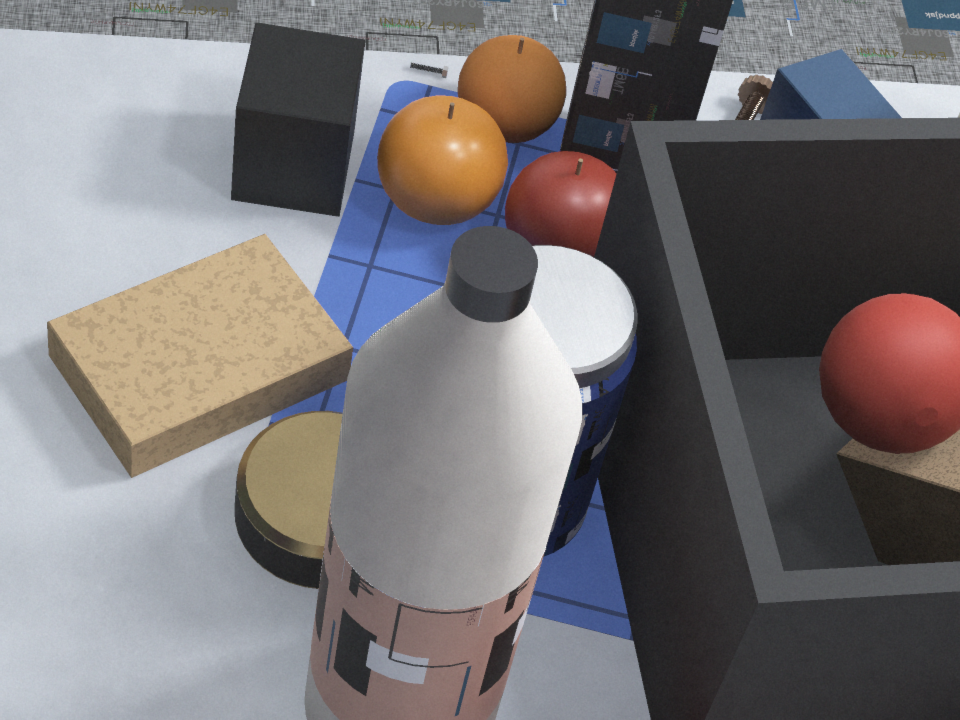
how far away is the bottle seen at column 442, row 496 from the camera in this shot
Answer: It's roughly 721 mm from the lens.
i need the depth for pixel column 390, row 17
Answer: Pixel column 390, row 17 sits about 2187 mm away.
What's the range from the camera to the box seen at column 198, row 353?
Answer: Roughly 1000 mm.
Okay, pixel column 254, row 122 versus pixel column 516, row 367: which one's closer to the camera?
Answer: Closer: pixel column 516, row 367
